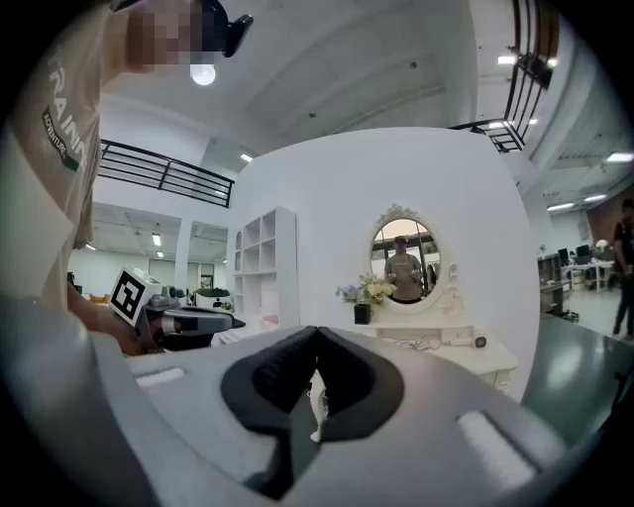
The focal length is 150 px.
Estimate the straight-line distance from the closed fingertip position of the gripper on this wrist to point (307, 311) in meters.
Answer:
1.384

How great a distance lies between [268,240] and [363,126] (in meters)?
4.487

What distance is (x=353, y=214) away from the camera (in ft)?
3.936

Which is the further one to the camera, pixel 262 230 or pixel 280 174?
pixel 280 174

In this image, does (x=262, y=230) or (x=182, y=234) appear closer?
(x=262, y=230)

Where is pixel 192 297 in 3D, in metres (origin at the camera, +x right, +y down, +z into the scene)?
(-2.075, 0.769, 1.999)

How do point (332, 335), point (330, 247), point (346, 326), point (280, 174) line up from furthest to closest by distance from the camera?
point (280, 174), point (330, 247), point (346, 326), point (332, 335)

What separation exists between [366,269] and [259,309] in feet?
4.853

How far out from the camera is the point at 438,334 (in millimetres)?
652

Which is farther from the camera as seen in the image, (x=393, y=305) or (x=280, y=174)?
(x=280, y=174)

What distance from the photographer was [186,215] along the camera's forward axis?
2.339 metres

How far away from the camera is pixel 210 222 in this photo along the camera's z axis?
2714 millimetres

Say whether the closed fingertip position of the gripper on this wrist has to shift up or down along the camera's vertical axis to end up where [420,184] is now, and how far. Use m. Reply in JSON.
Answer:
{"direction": "up", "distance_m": 0.527}

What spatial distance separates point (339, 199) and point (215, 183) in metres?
3.310

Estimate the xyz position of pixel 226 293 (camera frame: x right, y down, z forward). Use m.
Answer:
(-1.418, 0.657, 2.066)

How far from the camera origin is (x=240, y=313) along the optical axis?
169.1cm

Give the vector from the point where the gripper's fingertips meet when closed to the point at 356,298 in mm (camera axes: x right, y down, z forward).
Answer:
(277, 283, 912)

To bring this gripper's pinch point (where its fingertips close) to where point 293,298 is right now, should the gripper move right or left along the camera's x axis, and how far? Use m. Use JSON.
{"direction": "left", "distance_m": 0.233}

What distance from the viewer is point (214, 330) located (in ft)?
0.589

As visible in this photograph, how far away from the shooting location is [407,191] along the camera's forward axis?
0.945 m

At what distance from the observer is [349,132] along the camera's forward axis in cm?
133.8

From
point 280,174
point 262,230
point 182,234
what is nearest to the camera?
point 262,230

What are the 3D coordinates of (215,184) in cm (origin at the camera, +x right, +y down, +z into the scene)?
(-245.1, -159.5, 300.5)

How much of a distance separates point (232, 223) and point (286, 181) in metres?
1.691

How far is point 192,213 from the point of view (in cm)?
243.8

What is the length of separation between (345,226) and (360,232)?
148 mm

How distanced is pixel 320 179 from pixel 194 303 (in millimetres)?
2607
